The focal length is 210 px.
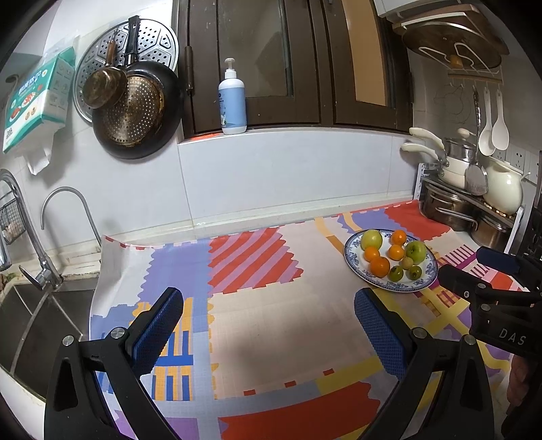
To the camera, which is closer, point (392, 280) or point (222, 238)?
point (392, 280)

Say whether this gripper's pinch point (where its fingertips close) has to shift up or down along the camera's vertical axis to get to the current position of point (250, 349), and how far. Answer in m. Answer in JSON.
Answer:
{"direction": "down", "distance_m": 0.127}

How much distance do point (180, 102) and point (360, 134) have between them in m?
0.45

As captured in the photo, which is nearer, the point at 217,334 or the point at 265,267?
the point at 217,334

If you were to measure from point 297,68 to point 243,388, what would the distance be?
666mm

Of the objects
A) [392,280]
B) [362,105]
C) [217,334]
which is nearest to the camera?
[217,334]

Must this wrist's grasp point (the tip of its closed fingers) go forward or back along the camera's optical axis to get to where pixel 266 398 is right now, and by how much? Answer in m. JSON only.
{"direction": "forward", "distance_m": 0.053}

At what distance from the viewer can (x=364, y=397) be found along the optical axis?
16.6 cm

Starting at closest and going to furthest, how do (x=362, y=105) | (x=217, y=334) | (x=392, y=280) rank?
(x=217, y=334) < (x=392, y=280) < (x=362, y=105)

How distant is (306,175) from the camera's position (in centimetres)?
50.2

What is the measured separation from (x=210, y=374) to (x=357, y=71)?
30.78 inches

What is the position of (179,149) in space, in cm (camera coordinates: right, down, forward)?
(-19.7, -17.7, 40.3)

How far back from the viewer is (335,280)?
0.36 m

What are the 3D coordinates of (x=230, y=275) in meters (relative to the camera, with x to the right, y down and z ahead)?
(-0.074, 0.087, 0.394)

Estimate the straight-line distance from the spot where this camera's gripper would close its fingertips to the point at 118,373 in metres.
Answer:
0.10

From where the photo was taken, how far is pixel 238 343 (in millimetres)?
259

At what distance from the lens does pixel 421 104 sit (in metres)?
0.48

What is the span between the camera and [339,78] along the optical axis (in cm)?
45.1

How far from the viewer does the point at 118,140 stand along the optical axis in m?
0.32

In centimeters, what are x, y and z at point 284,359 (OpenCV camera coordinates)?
(2.0, 16.8, 23.3)

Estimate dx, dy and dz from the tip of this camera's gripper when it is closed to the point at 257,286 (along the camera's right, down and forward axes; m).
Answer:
(-0.020, 0.065, 0.232)

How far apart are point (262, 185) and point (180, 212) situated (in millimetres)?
209

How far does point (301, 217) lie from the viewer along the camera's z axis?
20.95 inches

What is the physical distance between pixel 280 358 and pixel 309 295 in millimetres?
124

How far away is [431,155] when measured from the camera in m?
0.46

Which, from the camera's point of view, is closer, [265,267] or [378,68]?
[265,267]

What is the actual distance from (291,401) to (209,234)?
0.41 metres
